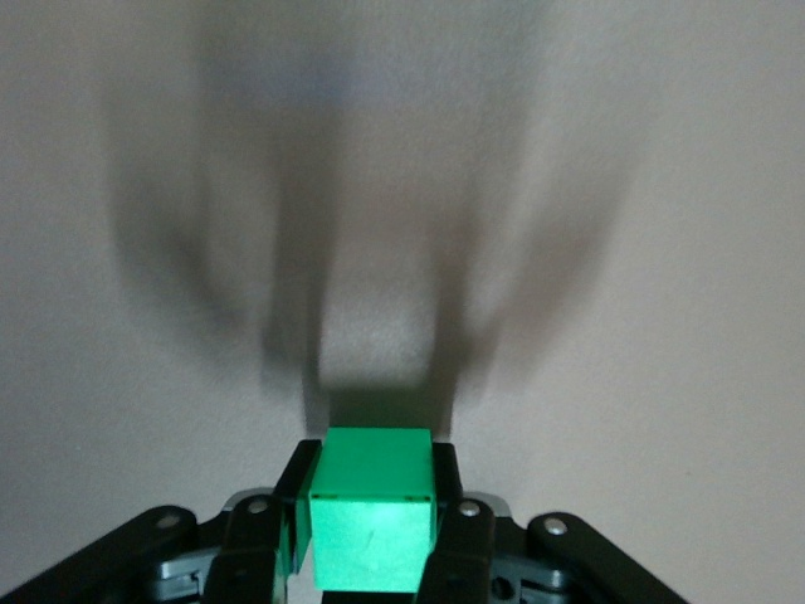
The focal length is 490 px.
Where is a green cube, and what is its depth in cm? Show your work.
Pixel: (370, 525)
Opposite edges: (308, 510), (435, 510)
Span in the image = 435 − 308 = 127 px
Physical span ≈ 3.2 cm
Distance = focal length × physical span ÷ span in the image = 490 × 3.2 ÷ 127 = 12.3 cm
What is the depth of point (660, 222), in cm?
13.8
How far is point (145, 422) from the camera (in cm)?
17.0
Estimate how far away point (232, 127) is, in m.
0.130
